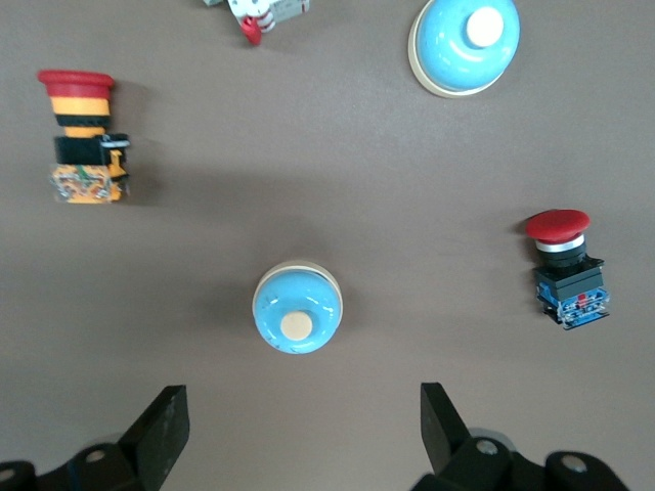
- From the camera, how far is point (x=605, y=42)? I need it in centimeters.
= 25.5
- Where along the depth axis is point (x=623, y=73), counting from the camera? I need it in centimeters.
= 25.9
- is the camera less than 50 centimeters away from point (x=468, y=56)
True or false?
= True.
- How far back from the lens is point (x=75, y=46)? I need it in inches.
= 9.6
